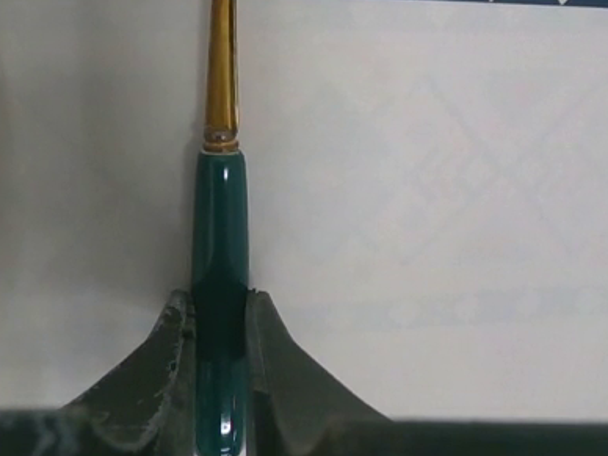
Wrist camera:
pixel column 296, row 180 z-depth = 148 mm
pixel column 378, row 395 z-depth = 176 mm
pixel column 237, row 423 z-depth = 152 mm
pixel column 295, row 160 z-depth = 147 mm
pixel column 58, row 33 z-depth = 122 mm
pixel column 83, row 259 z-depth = 139 mm
